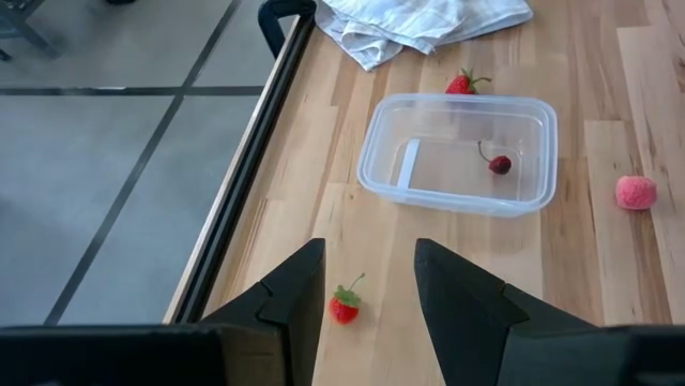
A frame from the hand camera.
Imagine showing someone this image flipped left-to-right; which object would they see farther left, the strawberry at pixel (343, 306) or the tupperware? the tupperware
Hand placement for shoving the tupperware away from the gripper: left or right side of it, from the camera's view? left
